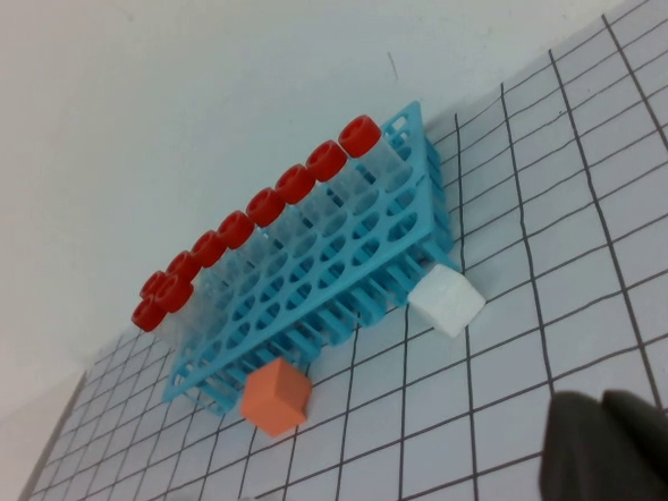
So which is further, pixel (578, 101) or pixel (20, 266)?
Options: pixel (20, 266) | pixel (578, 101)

pixel (20, 266)

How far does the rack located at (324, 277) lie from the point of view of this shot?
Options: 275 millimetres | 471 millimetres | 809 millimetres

471 millimetres

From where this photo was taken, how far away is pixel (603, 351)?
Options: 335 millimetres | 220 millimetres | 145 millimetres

335 millimetres

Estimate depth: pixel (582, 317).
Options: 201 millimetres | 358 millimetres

358 millimetres

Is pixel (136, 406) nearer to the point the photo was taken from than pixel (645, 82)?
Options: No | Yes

No

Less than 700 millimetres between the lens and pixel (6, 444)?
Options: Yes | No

No

